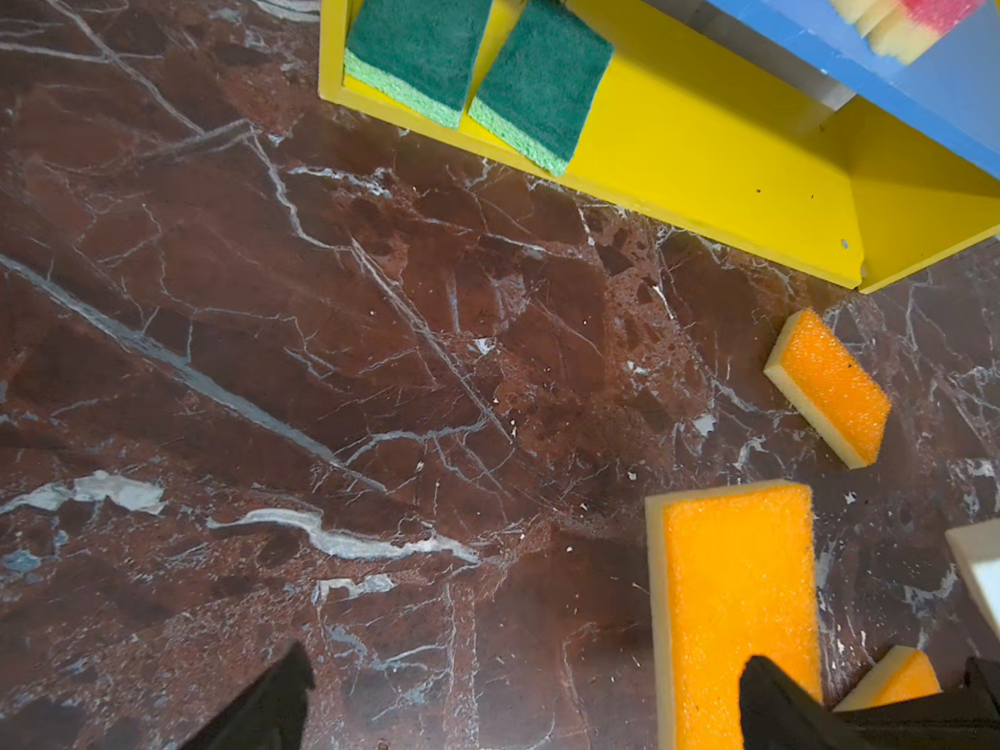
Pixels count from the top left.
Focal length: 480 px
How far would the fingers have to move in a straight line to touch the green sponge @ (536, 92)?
32.9 centimetres
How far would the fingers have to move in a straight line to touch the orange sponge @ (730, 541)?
13.8 centimetres
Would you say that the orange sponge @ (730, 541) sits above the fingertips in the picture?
yes
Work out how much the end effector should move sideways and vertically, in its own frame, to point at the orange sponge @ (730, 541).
right 8.9 centimetres; down 4.7 centimetres
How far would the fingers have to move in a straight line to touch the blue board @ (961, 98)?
43.4 centimetres
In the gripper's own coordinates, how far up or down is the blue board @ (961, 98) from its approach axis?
up 12.0 centimetres
